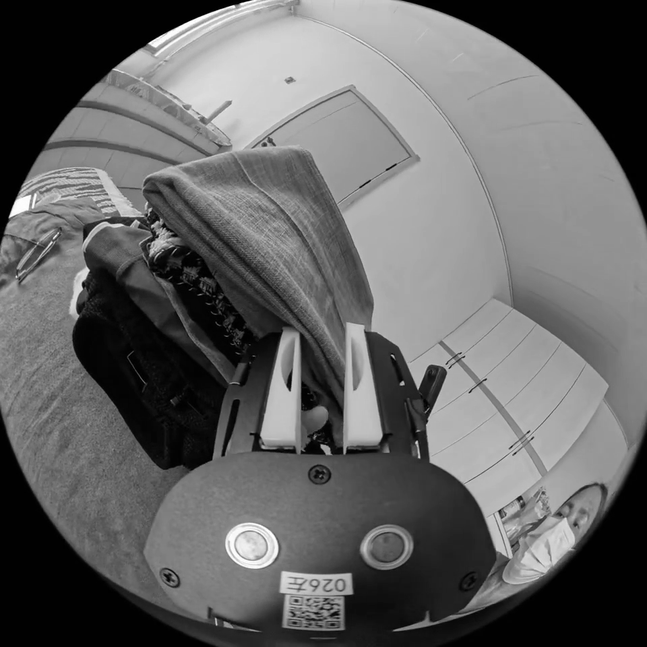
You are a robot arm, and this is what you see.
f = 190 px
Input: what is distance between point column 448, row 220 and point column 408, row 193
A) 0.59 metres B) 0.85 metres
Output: A)
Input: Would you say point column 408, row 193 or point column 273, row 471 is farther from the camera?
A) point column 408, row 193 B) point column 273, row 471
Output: A)
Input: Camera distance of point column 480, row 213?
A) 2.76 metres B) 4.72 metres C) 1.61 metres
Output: C)
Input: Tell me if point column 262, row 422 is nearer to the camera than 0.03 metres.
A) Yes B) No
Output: B)
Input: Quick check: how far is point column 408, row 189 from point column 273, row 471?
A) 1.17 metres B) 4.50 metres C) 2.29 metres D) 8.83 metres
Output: C)
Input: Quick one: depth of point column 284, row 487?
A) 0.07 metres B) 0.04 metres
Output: B)
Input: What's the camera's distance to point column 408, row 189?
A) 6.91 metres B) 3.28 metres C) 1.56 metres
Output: C)
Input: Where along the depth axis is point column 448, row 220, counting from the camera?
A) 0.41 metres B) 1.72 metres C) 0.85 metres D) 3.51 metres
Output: B)
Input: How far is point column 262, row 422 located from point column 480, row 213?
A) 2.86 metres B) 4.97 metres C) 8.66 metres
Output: A)
